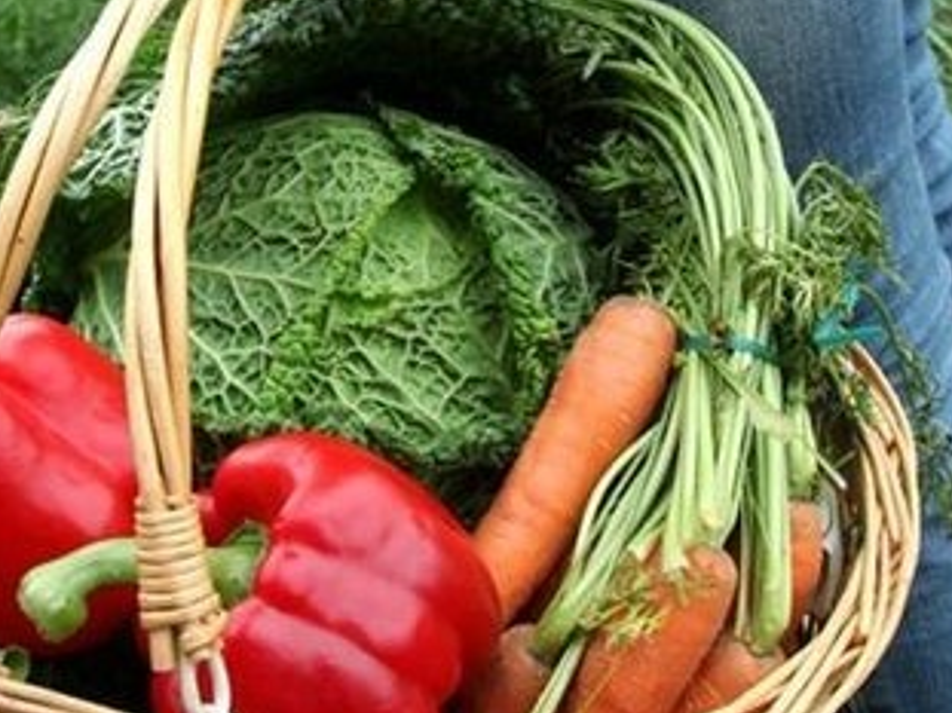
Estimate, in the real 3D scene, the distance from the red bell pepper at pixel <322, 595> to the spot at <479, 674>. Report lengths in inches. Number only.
3.4
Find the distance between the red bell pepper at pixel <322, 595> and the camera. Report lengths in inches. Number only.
43.7
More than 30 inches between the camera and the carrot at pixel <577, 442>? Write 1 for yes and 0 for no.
1
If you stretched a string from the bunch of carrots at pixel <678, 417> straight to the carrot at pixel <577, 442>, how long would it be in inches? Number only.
1.4
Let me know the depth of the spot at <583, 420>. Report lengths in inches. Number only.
46.6
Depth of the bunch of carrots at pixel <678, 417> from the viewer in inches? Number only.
46.4
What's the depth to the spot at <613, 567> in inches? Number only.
45.5
